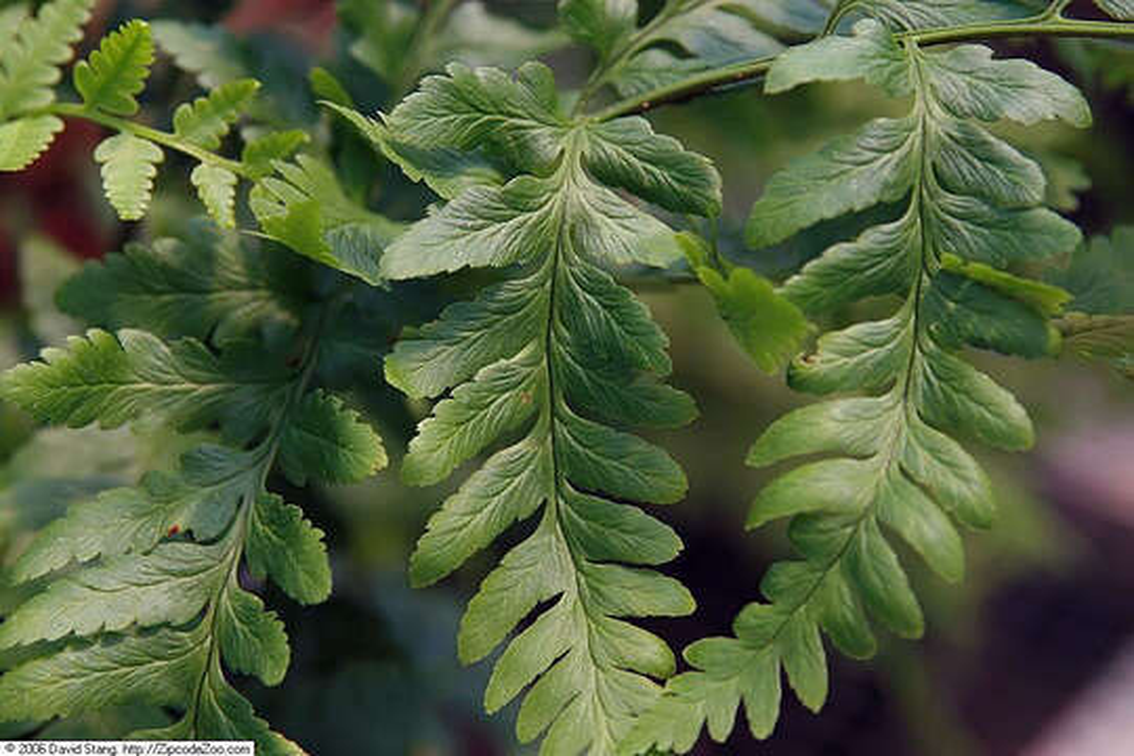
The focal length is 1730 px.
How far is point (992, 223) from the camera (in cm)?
33.0
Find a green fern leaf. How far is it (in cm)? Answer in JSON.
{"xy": [190, 288], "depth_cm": 38.7}
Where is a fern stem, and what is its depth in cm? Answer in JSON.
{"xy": [255, 490], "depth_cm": 36.1}
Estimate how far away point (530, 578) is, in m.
0.339
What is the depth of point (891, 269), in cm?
33.5
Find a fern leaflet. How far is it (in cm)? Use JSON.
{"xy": [116, 70], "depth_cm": 35.6}
